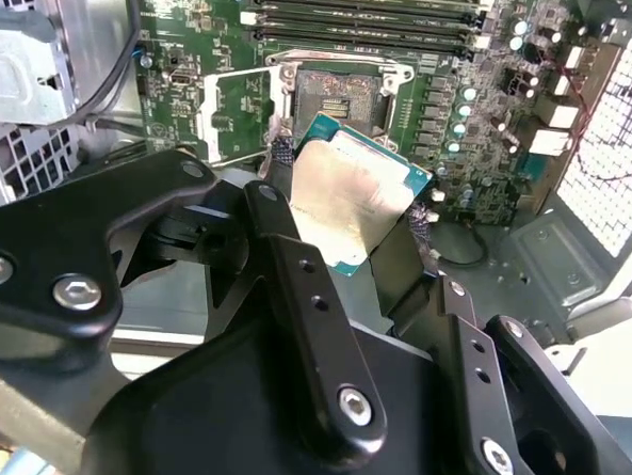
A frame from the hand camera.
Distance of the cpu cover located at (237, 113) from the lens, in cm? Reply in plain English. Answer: The cpu cover located at (237, 113) lies at roughly 30.9 centimeters from the camera.
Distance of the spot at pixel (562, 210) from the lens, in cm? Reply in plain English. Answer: The spot at pixel (562, 210) lies at roughly 29.6 centimeters from the camera.
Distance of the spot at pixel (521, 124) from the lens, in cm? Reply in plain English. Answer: The spot at pixel (521, 124) lies at roughly 30.8 centimeters from the camera.
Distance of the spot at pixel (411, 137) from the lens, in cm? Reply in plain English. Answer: The spot at pixel (411, 137) lies at roughly 31.8 centimeters from the camera.
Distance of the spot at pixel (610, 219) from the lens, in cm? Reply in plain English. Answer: The spot at pixel (610, 219) lies at roughly 25.2 centimeters from the camera.
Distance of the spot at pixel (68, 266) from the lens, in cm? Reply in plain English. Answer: The spot at pixel (68, 266) lies at roughly 6.5 centimeters from the camera.
